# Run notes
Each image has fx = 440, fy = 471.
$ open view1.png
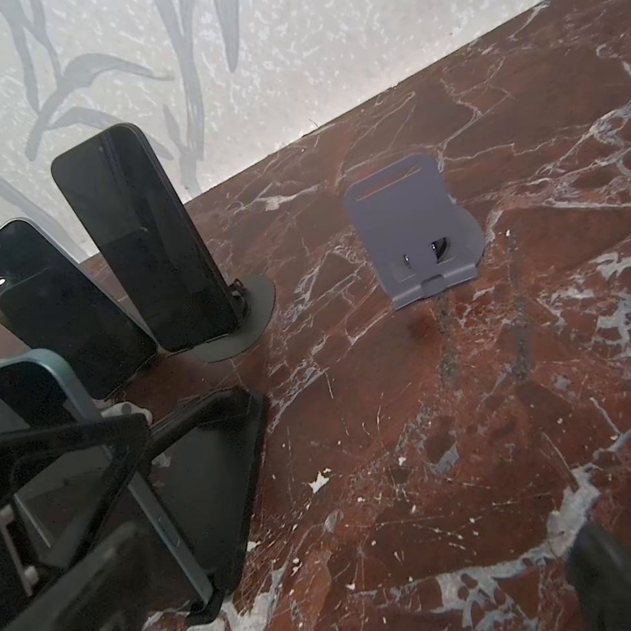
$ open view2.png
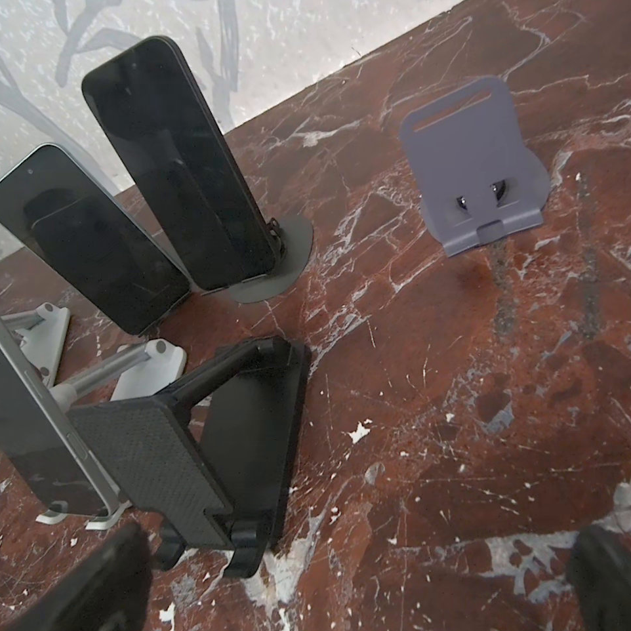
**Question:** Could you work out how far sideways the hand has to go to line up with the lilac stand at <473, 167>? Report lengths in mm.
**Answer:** 68 mm right, approximately.

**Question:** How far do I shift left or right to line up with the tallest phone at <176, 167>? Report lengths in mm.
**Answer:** Maybe 109 mm left.

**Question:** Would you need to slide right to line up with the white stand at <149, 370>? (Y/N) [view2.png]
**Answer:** N

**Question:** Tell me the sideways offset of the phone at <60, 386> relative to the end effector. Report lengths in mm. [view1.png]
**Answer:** Approximately 116 mm left.

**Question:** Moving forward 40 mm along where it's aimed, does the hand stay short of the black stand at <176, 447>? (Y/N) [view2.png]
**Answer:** Y

